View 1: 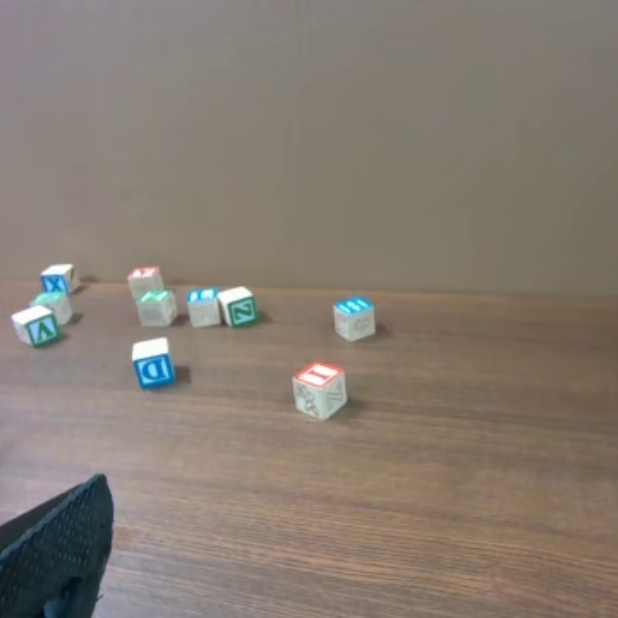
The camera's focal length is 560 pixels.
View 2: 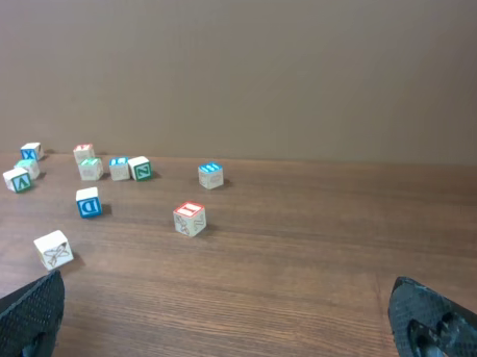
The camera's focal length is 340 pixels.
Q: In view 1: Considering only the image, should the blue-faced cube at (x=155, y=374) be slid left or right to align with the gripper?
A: Right.
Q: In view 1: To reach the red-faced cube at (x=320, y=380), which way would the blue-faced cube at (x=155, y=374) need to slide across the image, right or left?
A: Right.
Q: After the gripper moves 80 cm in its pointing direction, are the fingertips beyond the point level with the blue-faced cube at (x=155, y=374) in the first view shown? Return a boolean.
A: True
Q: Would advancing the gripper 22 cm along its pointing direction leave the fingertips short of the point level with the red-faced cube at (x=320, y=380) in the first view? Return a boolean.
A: True
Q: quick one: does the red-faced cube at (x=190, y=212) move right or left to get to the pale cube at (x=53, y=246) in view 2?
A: Left.
